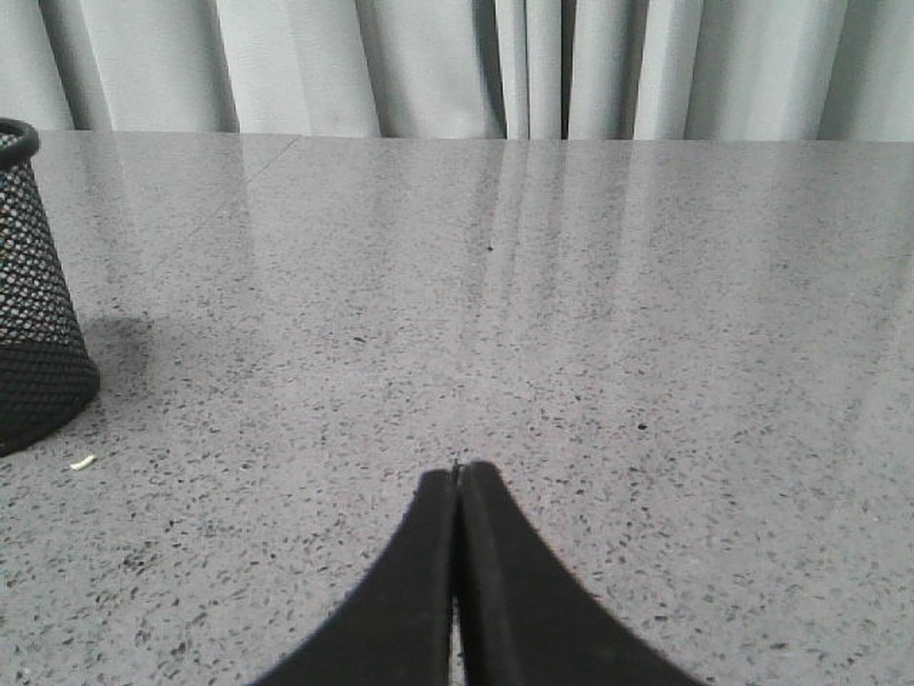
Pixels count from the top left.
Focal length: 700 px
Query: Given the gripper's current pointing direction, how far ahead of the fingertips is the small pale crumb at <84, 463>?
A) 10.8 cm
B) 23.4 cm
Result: A
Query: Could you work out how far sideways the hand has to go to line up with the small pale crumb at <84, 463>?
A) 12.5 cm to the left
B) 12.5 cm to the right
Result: A
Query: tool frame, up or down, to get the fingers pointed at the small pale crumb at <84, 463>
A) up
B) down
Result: B
